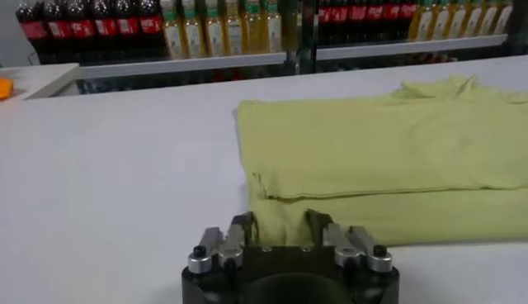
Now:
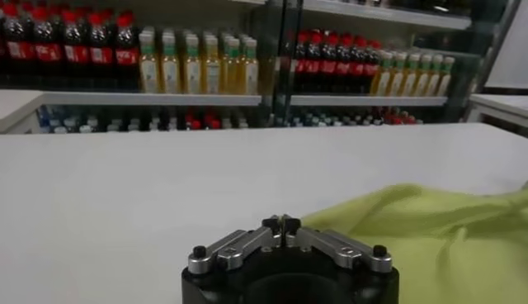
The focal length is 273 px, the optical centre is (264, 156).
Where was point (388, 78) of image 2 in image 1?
[431, 19]
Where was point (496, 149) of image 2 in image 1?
out of view
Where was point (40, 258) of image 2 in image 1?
[63, 186]
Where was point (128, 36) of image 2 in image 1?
[150, 4]
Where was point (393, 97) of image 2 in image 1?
[436, 41]
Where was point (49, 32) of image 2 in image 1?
[80, 9]
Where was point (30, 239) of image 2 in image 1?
[57, 174]
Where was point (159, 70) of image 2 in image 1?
[183, 35]
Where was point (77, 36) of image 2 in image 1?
[105, 10]
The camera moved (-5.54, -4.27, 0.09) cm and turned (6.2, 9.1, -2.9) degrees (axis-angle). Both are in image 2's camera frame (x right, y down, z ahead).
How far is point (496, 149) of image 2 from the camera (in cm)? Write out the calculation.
Same point in image 1: out of view, so can't triangulate
Depth by eye ≈ 61.9 cm
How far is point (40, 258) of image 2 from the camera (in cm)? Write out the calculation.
Same point in image 1: (63, 186)
Lens distortion: small
With the camera's turn undone = (63, 186) rotated by (-6.2, -9.1, 2.9) degrees = (-20, 210)
Shift in x = -20 - 40 = -60 px
Pixels from centre = -20 - 264 = -284 px
Depth = (focal length × move right - pixels from centre × move ahead) / shift = (273 × (-5.54) - (-284) × 0.09) / (-60) = (-1512.42 - (-25.56)) / (-60) = -1486.86 / (-60) = 24.8 cm
